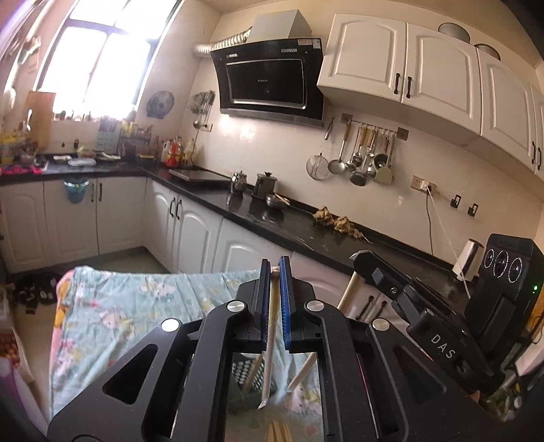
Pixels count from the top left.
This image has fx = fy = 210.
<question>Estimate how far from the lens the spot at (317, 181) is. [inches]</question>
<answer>51.5 in</answer>
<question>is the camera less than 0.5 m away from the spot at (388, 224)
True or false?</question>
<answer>false</answer>
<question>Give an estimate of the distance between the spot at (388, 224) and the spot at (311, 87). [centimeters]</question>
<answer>92.9 cm</answer>
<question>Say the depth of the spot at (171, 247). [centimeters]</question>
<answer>128.5 cm</answer>
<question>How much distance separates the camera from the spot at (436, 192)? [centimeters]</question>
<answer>94.2 cm</answer>
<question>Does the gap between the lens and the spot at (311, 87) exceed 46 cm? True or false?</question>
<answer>true</answer>
